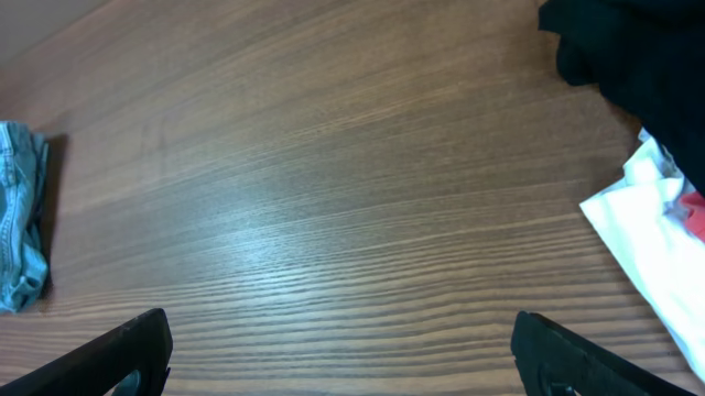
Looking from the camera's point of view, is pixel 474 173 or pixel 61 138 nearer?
pixel 474 173

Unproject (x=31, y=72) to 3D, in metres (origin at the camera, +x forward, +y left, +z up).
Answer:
(0.657, 0.589, 0.232)

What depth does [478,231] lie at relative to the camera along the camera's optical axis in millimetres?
279

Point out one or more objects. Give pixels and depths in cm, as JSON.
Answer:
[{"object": "black garment", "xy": [638, 55], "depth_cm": 24.2}, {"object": "white cloth", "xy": [650, 238], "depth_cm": 22.4}]

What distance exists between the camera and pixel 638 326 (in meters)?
0.227

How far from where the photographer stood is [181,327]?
0.371m

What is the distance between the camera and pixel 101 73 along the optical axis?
1.835 feet

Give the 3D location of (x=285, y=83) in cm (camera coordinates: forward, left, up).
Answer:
(39.9, 7.1, 12.7)

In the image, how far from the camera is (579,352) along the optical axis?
7.0 cm

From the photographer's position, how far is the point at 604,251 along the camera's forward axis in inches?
9.60

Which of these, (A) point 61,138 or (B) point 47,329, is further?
(A) point 61,138

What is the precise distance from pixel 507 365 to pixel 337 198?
19.0cm

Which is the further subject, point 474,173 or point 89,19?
point 89,19

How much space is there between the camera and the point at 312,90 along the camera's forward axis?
1.249ft

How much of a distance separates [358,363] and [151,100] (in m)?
0.436

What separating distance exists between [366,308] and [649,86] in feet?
0.867

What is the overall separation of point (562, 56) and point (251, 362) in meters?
0.370

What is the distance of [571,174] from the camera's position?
0.866 feet
